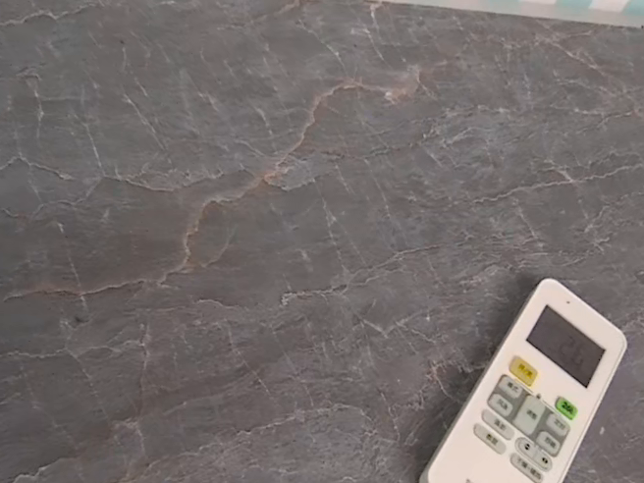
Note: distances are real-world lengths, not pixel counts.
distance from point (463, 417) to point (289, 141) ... 16.9 cm.
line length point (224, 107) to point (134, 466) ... 18.8 cm.
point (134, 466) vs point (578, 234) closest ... Point (134, 466).
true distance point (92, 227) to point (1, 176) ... 4.8 cm.
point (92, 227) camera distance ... 32.0 cm.
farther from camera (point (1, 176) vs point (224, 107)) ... Point (224, 107).
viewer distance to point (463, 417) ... 29.0 cm.
